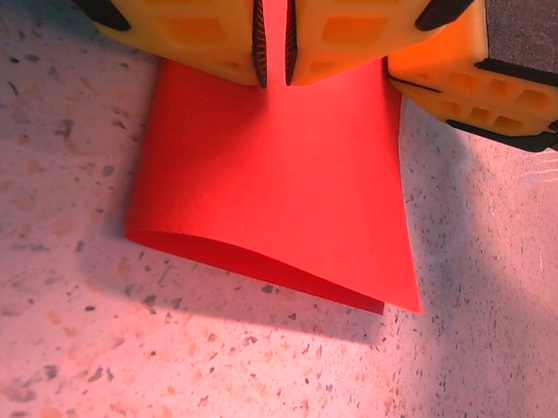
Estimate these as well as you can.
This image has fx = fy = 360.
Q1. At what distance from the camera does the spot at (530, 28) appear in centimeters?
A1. I'd say 11.0 cm.

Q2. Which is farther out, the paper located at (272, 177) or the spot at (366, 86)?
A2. The spot at (366, 86).

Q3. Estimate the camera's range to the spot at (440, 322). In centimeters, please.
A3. Maybe 15.9 cm.

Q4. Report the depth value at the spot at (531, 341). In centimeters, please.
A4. The depth is 25.7 cm.

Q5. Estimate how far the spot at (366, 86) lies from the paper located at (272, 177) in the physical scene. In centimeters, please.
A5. Around 6.4 cm.

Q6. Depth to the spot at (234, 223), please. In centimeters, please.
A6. Roughly 8.4 cm from the viewpoint.

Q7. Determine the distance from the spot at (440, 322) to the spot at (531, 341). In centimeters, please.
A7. About 15.3 cm apart.

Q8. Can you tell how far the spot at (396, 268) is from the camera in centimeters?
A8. Looks like 12.9 cm.

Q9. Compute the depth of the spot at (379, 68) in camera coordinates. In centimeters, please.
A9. Approximately 14.1 cm.

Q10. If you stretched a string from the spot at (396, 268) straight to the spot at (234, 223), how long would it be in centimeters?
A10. The distance is about 7.1 cm.

